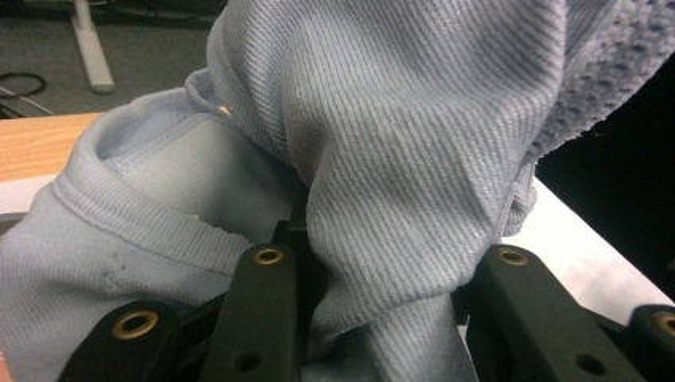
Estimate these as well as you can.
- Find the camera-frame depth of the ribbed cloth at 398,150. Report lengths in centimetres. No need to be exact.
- 7 centimetres
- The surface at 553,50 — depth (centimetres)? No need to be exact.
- 6 centimetres
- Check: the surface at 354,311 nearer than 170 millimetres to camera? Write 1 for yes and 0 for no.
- 1
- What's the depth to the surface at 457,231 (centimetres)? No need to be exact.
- 7 centimetres
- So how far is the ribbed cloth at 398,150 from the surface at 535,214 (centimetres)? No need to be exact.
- 51 centimetres
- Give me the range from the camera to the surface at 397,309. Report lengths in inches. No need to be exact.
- 3 inches
